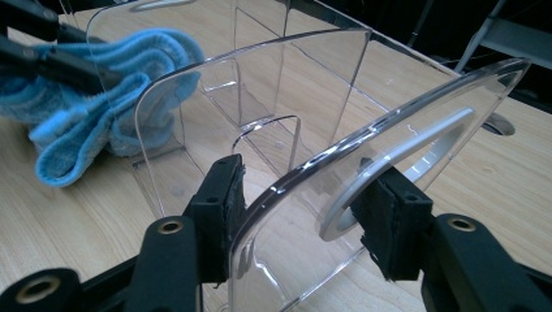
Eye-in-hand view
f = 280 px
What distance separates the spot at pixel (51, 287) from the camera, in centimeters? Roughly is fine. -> About 5 cm
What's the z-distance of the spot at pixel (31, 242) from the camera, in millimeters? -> About 182 mm
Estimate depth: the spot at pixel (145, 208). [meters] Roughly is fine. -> About 0.21 m
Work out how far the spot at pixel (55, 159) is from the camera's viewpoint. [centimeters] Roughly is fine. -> About 19 cm
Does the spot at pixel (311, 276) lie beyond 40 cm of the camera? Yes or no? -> No
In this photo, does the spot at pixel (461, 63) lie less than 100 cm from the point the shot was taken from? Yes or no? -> No
